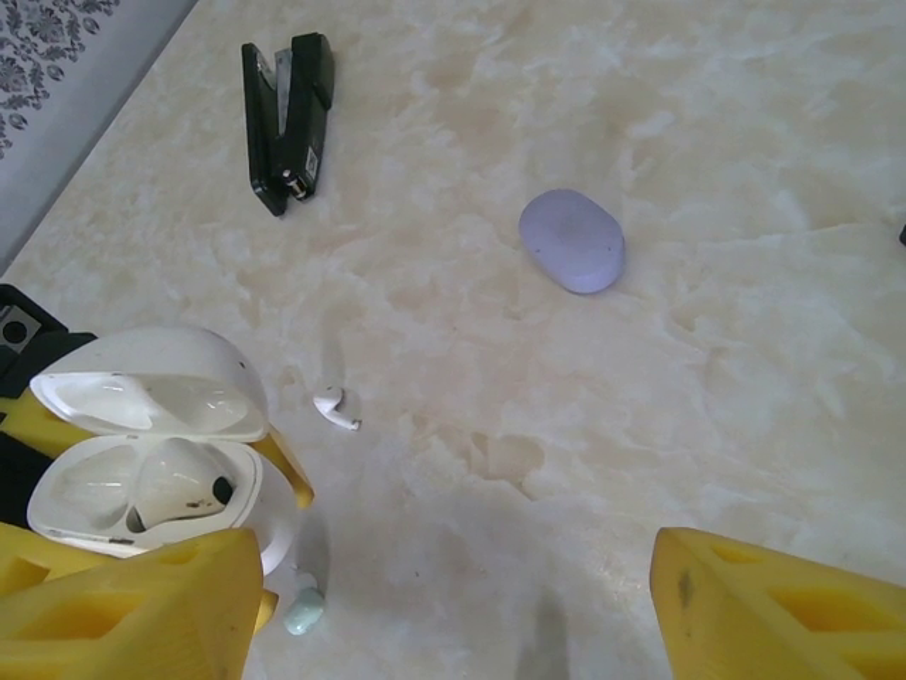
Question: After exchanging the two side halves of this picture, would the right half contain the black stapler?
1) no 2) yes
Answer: 2

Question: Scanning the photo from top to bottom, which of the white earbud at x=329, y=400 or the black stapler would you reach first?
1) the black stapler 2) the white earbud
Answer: 1

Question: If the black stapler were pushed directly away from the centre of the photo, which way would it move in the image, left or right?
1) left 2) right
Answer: 1

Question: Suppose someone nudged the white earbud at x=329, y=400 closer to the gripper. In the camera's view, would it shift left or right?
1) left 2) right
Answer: 2

